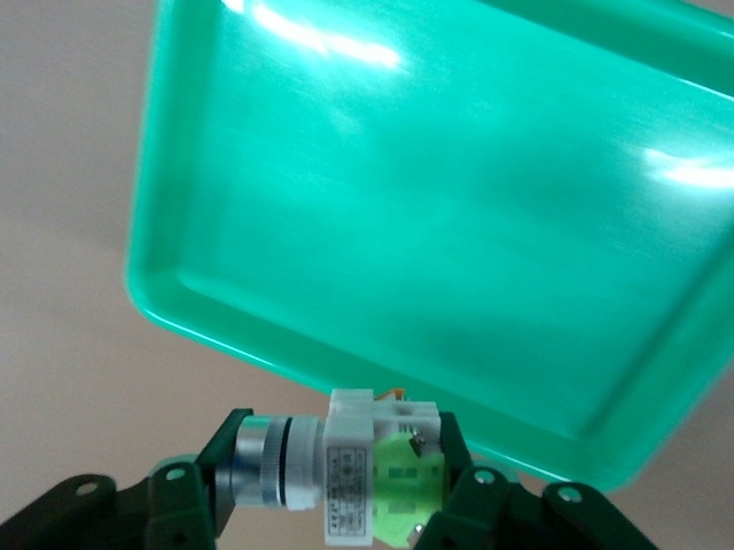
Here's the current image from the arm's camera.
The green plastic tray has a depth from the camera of 9.7 in.
